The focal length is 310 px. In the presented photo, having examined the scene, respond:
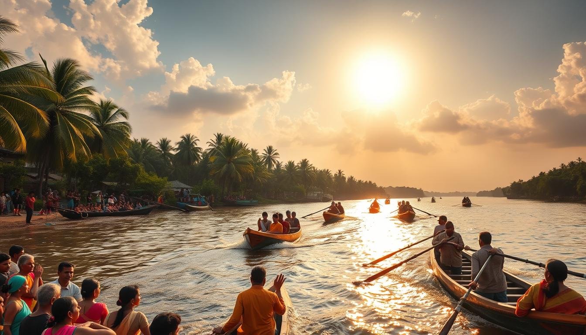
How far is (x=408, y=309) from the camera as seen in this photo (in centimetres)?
737

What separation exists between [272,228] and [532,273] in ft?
33.4

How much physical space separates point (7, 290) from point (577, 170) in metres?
94.1

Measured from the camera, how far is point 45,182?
31078mm

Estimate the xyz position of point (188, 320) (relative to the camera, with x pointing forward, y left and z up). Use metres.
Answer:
(6.85, 2.31, -3.36)

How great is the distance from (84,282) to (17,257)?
3114 millimetres

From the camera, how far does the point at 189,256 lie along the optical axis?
13148 millimetres

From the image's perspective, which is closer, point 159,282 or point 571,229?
point 159,282

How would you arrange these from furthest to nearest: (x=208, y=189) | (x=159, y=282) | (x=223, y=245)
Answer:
(x=208, y=189) → (x=223, y=245) → (x=159, y=282)

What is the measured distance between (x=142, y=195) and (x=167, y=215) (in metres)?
8.36

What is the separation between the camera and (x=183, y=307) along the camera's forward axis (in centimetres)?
755

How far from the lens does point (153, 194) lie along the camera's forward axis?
40.7 meters

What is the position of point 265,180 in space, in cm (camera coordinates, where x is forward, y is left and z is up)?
(7181, 629, -297)

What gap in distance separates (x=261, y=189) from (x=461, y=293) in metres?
69.7

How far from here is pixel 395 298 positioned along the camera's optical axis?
319 inches

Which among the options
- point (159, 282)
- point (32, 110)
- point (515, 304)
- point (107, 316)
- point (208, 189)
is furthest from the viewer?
point (208, 189)

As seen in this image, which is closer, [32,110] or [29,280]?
[29,280]

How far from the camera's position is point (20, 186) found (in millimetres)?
27109

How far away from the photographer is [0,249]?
1336 cm

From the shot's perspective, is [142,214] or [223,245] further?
[142,214]

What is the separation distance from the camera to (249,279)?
10078mm

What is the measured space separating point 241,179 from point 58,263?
1722 inches

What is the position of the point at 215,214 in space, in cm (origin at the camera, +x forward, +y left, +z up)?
(3672, 918, -553)
